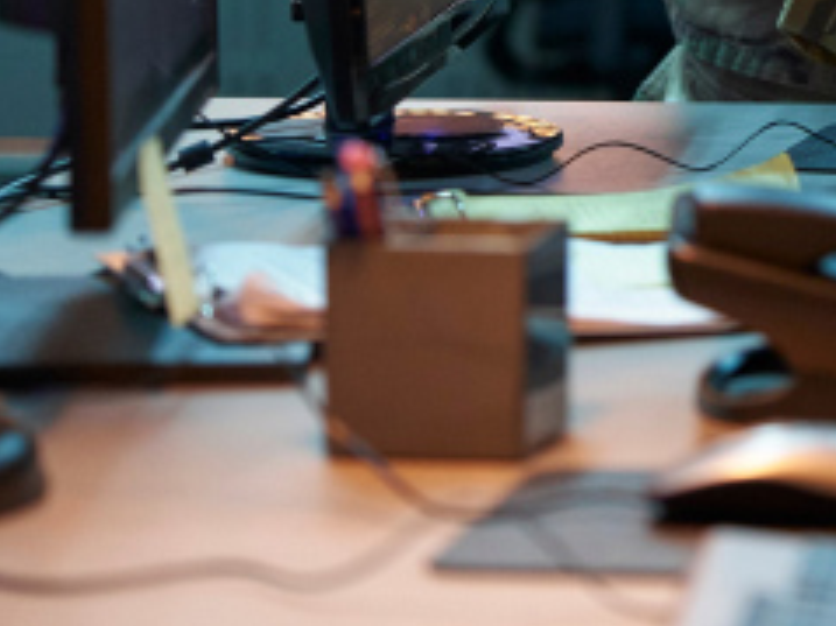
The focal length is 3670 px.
Now determine: the computer mouse at (799,480) or the monitor stand at (411,145), which is farther from the camera?
1) the computer mouse 2) the monitor stand
Answer: 2) the monitor stand
